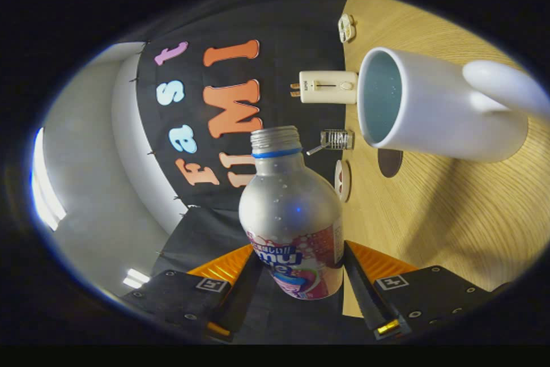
Operator: If the camera may only move in a straight line, which of the white cup or the silver metal bottle at (290, 207) is the longer trip to bump?
Robot: the silver metal bottle
Operator: Suppose I mirror this picture across its horizontal axis. Would the white cup then appear on the right or left?
Robot: right
Operator: Is the white cup less or more of a hazard to an arm working on the left side of the view than to one on the right?
Robot: less
Operator: If paint floods the photo upward from the bottom, does the silver metal bottle at (290, 207) stay clear of it longer than the white cup?
Robot: no
Operator: In a depth map from this camera where larger values mean farther, would the silver metal bottle at (290, 207) have a smaller value than the white cup?
Robot: no
Operator: If y grows downward from the top of the photo, does the white cup have a bigger y than the silver metal bottle at (290, 207)?
Robot: no
